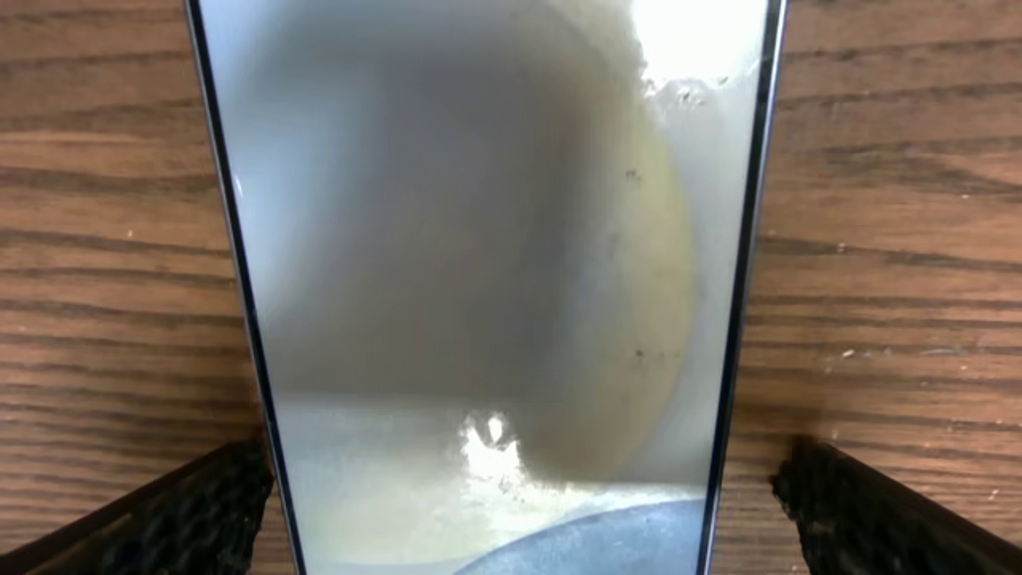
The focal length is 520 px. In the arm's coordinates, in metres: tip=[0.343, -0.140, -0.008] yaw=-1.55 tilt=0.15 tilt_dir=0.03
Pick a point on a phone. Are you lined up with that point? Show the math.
Phone: pixel (491, 154)
Where the gripper would land: (507, 471)
Offset right in the picture ≈ -0.003 m
Offset up in the picture ≈ 0.056 m
Picture right, in the arm's axes = (cos(yaw), sin(yaw)) = (cos(-1.55), sin(-1.55)) = (0.021, -1.000)
Picture up, in the arm's axes = (-sin(yaw), cos(yaw)) = (1.000, 0.021)
Move = offset right × picture right + offset up × picture up = -0.003 × (0.021, -1.000) + 0.056 × (1.000, 0.021) = (0.056, 0.004) m
Target = tip + move = (0.343, -0.140) + (0.056, 0.004) = (0.399, -0.136) m
Length of the move = √(0.056² + 0.004²) = 0.056 m
Lined up (within 0.02 m)? 0.056 ≥ 0.02, so no
